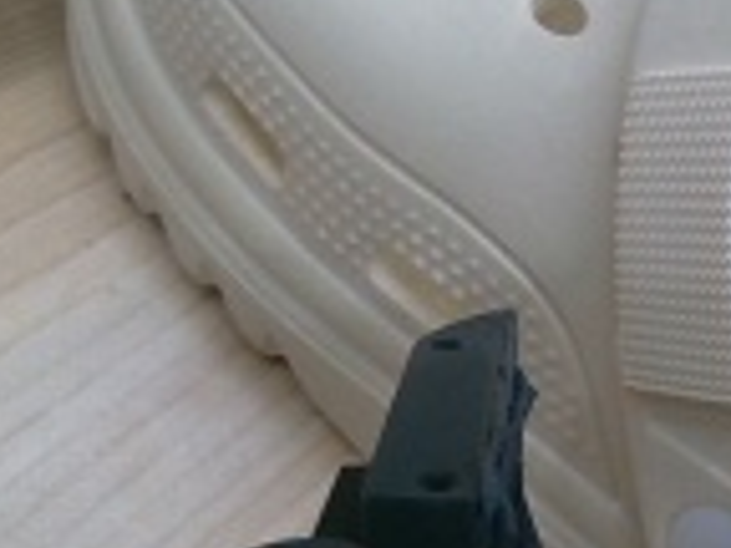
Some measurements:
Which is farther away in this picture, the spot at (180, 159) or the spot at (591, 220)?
I'd go with the spot at (180, 159).
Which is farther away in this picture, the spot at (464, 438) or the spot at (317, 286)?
I'd go with the spot at (317, 286).
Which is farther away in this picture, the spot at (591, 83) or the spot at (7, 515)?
I'd go with the spot at (7, 515).
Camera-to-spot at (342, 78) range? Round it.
Around 0.15 meters.
